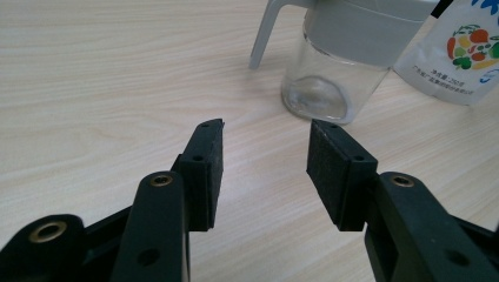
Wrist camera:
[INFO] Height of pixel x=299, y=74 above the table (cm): 3.5
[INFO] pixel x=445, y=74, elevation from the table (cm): 3.2
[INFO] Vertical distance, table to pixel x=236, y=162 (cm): 0.0
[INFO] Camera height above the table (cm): 15.7
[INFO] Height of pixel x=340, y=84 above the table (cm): 4.3
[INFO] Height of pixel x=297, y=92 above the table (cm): 2.0
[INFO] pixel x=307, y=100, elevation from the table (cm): 1.9
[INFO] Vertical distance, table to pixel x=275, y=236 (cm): 0.0
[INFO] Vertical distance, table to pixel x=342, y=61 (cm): 6.2
